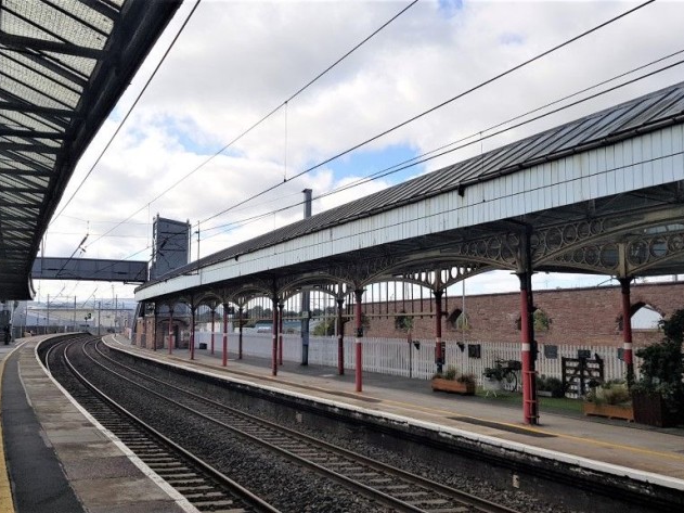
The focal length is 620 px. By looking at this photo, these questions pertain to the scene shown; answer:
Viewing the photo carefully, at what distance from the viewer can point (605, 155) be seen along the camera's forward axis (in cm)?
1038

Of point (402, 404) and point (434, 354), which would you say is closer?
point (402, 404)

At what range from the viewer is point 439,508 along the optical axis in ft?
29.1

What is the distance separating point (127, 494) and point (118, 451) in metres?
2.76

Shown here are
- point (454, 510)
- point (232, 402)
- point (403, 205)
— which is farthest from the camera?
point (232, 402)

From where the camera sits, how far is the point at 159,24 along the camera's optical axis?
6645 mm

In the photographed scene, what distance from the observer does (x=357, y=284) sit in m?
20.9

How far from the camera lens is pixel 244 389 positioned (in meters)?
21.6

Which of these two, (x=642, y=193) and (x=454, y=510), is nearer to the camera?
(x=454, y=510)

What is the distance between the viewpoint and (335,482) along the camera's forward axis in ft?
33.7

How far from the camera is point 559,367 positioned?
19.6 meters

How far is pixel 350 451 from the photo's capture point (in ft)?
41.1

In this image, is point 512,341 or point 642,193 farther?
point 512,341

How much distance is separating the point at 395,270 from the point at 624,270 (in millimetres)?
7327

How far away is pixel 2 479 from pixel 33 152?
6285 millimetres

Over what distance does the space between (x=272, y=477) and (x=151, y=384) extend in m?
18.4

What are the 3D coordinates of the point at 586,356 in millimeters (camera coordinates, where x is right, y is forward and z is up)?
(6977, 17593, -2840)

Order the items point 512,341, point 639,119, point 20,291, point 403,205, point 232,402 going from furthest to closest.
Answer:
1. point 20,291
2. point 512,341
3. point 232,402
4. point 403,205
5. point 639,119

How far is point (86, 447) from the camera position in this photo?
34.6ft

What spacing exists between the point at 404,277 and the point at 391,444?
9581mm

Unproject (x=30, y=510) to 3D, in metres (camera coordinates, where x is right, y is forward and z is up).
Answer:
(-3.42, 6.97, -2.80)

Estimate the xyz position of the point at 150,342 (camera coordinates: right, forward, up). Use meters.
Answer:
(-17.24, 56.61, -7.71)

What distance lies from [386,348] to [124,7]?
69.3 ft
